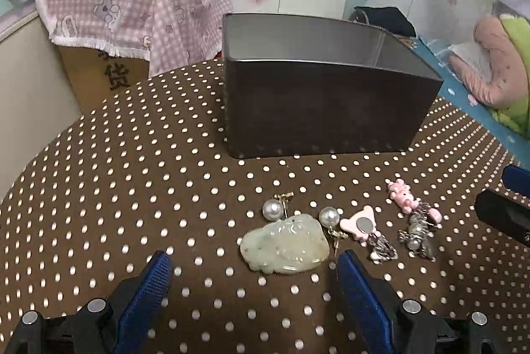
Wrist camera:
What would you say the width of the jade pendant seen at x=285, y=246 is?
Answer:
2.8 cm
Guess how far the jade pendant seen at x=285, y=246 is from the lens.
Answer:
12.2 cm
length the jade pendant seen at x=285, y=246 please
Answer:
4.2 cm
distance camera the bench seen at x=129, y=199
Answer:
14.3 cm
